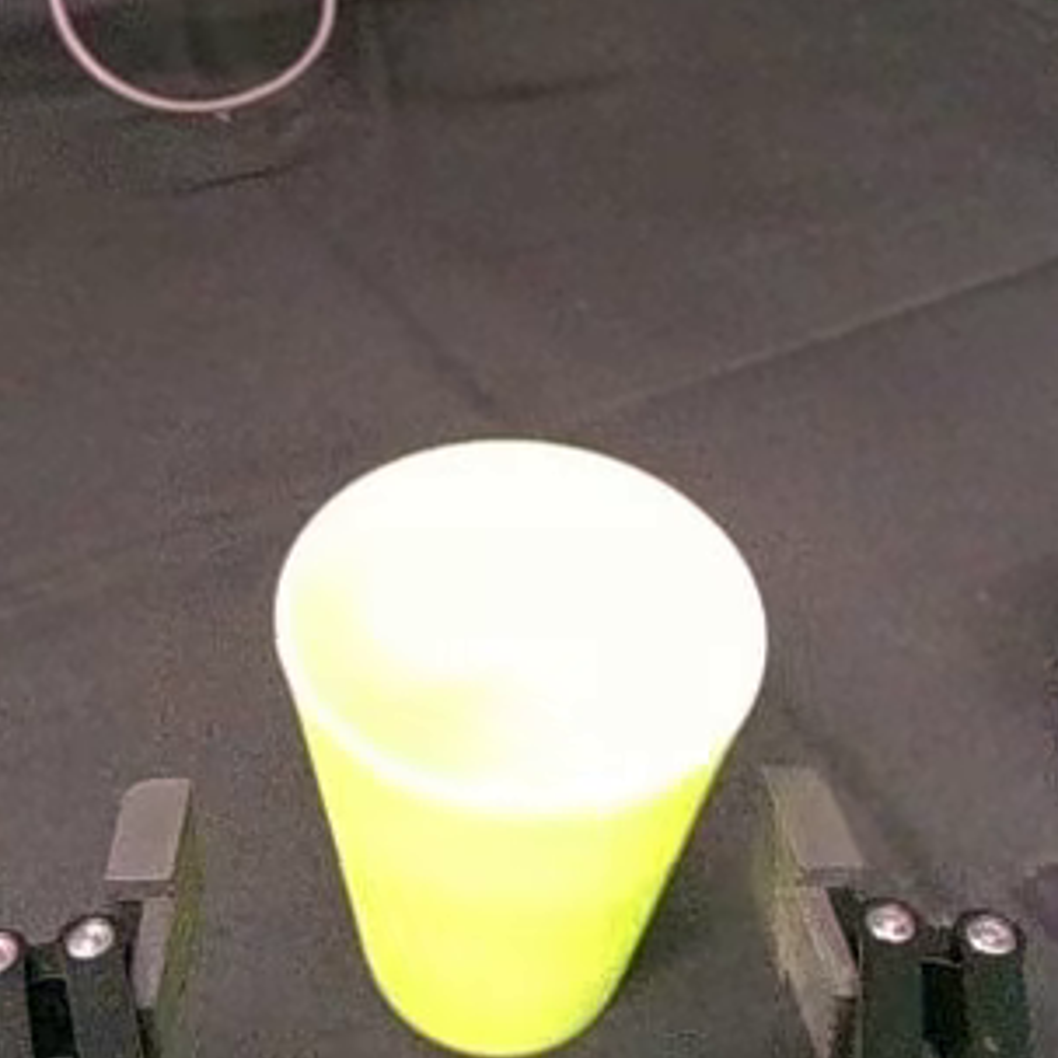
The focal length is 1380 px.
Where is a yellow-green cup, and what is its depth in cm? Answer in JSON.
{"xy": [525, 640], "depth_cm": 20.7}
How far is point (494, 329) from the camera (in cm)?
36.5
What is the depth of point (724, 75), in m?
0.480
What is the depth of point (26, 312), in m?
0.373
